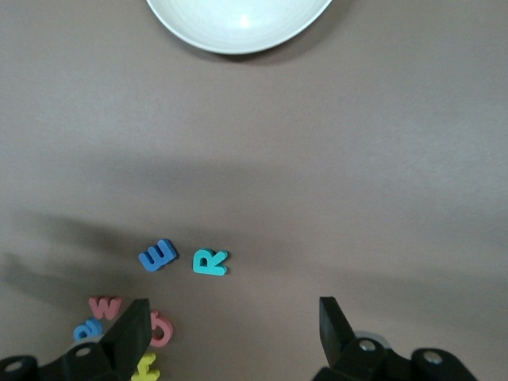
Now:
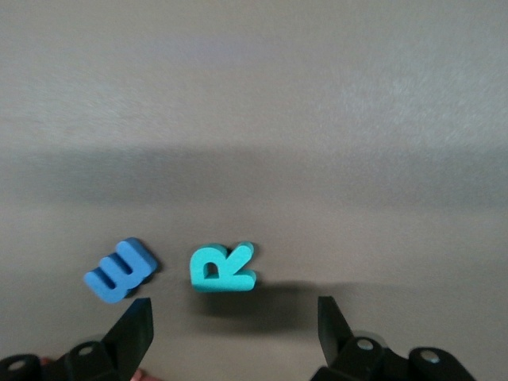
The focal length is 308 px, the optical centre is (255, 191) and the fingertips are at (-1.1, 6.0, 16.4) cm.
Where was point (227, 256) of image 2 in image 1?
[213, 255]
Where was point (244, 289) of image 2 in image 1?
[219, 274]
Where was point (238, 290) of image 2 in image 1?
[216, 275]
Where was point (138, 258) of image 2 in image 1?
[167, 249]
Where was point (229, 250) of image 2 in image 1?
[215, 252]
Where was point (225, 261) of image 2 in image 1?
[211, 258]
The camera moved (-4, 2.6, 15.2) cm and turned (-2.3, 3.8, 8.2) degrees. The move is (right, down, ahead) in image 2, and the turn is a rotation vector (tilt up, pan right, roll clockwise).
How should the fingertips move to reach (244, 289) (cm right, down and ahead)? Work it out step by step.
Same point in image 1: (219, 274)
Lens distortion: small
With the camera's turn undone = (219, 274) rotated by (2.3, -3.8, -8.2) degrees = (210, 267)
Disparity in x = 210 - 244 = -34 px
Pixels from centre = 210 - 255 = -45 px
Depth = (focal length * move right - pixels from centre * move ahead) / disparity = (308 * (-4) - (-45) * 15.2) / (-34) = (-1232 - (-684)) / (-34) = -548 / (-34) = 16.1 cm
Right of the camera = (x - centre x) * depth / focal length = (244 - 255) * 16.1 / 308 = -0.6 cm
Down from the camera = (y - centre y) * depth / focal length = (289 - 191) * 16.1 / 308 = 5.1 cm
Offset = (right, down, depth) - fingertips = (-0.6, 5.1, 16.1) - (-1.1, 6.0, 16.4) = (0.5, -0.9, -0.3) cm
If I closed now, would that point be between the fingertips? yes
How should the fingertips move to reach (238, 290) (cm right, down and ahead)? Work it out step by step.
Same point in image 1: (216, 275)
Lens distortion: small
With the camera's turn undone = (216, 275) rotated by (2.3, -3.8, -8.2) degrees = (207, 269)
Disparity in x = 207 - 238 = -31 px
Pixels from centre = 207 - 255 = -48 px
Depth = (focal length * move right - pixels from centre * move ahead) / disparity = (308 * (-4) - (-48) * 15.2) / (-31) = (-1232 - (-729.6)) / (-31) = -502.4 / (-31) = 16.2 cm
Right of the camera = (x - centre x) * depth / focal length = (238 - 255) * 16.2 / 308 = -0.9 cm
Down from the camera = (y - centre y) * depth / focal length = (290 - 191) * 16.2 / 308 = 5.2 cm
Offset = (right, down, depth) - fingertips = (-0.9, 5.2, 16.2) - (-1.1, 6.0, 16.4) = (0.2, -0.8, -0.2) cm
If I closed now, would that point be between the fingertips? yes
